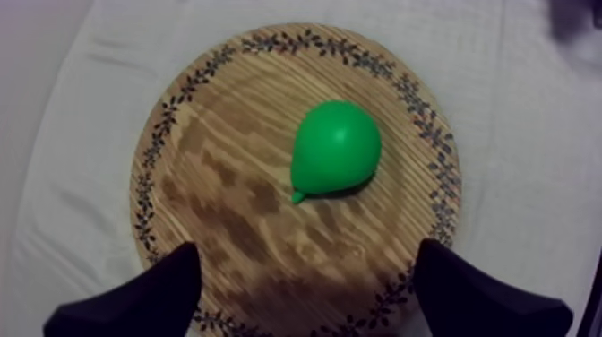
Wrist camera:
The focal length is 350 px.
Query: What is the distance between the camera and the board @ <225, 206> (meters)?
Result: 0.331 meters
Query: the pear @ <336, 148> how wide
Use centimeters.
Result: 7.0 centimeters
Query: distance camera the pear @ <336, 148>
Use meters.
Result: 0.256 meters
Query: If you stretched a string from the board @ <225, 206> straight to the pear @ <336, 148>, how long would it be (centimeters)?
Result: 13.4 centimeters
